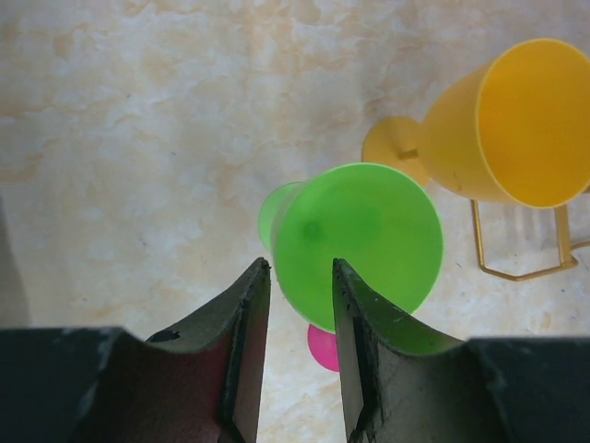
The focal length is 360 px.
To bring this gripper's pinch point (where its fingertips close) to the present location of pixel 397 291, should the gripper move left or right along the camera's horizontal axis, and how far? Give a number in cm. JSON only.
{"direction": "right", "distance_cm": 4.8}

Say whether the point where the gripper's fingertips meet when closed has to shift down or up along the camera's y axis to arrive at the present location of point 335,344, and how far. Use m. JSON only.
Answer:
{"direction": "down", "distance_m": 0.096}

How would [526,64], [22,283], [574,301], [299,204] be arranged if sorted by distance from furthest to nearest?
1. [574,301]
2. [22,283]
3. [526,64]
4. [299,204]

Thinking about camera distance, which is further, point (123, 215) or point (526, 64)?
point (123, 215)

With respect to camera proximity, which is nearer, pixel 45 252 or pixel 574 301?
pixel 45 252

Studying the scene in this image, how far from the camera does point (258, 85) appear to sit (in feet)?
1.030

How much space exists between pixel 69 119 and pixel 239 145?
0.451ft

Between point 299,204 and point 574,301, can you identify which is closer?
point 299,204

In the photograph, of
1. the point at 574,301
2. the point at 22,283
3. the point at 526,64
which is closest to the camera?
the point at 526,64

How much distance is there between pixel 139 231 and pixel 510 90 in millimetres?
289

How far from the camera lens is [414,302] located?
17.1 cm

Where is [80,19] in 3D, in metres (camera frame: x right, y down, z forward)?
(-0.176, -0.162, 0.286)

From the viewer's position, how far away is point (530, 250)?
0.374 meters

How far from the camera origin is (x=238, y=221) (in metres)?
0.320

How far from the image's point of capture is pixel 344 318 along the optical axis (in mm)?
104

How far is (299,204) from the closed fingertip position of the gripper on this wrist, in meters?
0.033

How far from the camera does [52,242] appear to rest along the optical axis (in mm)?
294

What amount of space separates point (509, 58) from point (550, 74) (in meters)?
0.030

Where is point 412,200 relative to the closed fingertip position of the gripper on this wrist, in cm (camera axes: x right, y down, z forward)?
(5.2, -2.9, 2.0)

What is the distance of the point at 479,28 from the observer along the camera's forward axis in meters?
0.346

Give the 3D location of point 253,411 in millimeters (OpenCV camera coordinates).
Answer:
(-13, 52, 99)

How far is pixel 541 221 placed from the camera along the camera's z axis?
0.373 metres

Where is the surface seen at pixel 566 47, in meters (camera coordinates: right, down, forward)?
(0.133, -0.087, 0.178)

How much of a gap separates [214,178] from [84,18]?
0.531 ft

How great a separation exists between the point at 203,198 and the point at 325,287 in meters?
0.169

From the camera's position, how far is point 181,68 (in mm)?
302

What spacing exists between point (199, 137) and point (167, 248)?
0.100 metres
